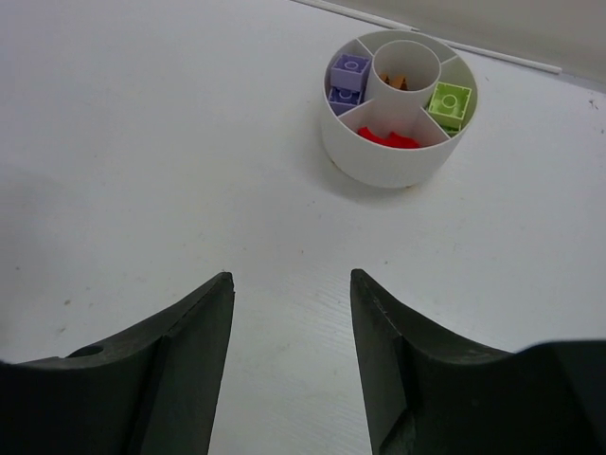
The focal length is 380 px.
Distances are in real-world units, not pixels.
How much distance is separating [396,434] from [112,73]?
1.805 feet

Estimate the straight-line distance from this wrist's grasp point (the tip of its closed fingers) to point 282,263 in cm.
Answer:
23.8

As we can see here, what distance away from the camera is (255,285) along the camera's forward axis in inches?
14.84

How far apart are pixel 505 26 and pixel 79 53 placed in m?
0.57

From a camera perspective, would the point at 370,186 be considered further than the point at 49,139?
No

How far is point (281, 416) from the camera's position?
13.05 inches

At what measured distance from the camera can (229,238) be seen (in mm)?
396

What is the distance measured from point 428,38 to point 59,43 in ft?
1.59

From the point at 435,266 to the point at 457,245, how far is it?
3.6 centimetres

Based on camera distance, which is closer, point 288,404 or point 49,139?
point 288,404

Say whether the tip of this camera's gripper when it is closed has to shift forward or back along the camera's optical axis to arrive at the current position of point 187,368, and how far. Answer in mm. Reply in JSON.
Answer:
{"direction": "back", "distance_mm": 59}

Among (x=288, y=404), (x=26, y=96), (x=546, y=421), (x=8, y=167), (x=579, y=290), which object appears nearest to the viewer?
(x=546, y=421)

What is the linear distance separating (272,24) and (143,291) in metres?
0.40

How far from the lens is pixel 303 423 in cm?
32.9

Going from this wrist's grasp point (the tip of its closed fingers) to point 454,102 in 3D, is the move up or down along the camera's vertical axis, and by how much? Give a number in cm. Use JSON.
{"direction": "up", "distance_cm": 13.5}

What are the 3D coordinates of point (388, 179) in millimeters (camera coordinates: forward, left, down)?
(377, -84, -51)

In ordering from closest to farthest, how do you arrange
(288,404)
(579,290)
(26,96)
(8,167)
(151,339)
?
(151,339), (288,404), (579,290), (8,167), (26,96)

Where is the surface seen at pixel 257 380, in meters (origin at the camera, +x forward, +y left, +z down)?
(0.343, 0.044, 0.138)

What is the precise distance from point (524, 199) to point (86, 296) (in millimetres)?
476

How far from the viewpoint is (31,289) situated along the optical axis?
37.6 centimetres

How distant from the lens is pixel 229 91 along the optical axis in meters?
0.47

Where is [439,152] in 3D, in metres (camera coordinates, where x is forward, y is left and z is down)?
(0.337, -0.122, -0.071)

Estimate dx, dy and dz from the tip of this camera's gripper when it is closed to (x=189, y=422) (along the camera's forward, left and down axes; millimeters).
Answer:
(-59, 23, 28)

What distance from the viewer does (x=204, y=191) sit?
41.8 cm

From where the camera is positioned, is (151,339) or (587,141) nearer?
(151,339)

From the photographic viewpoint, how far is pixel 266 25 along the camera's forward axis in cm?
51.9

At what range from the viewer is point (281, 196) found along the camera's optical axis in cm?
41.5
